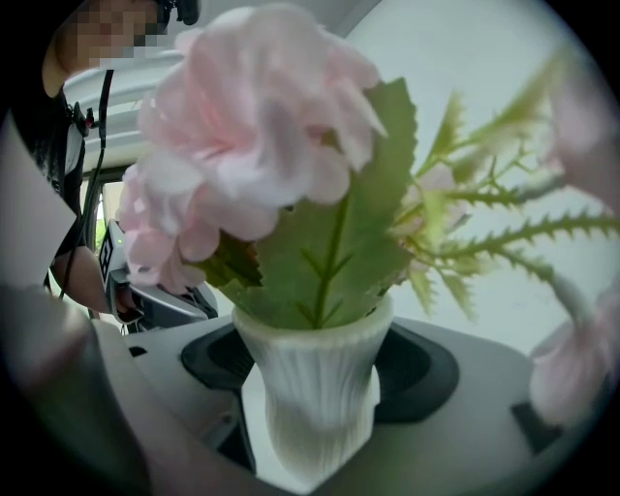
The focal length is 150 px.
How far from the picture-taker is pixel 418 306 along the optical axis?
1.061 ft

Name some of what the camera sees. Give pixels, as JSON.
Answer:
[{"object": "small white ribbed vase", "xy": [315, 387]}]
